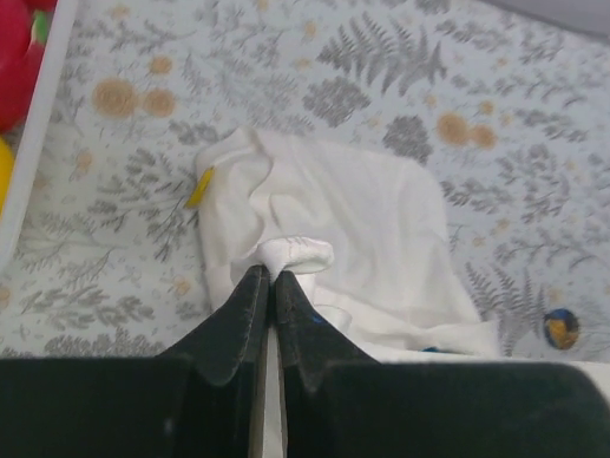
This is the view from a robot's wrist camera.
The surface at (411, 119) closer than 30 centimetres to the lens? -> No
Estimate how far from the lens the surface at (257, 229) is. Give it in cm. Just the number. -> 41.5
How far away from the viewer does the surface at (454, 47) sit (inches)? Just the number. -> 21.7
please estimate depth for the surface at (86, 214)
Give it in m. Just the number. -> 0.391
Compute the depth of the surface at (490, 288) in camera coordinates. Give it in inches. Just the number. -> 19.7
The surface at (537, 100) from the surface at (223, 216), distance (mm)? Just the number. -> 418
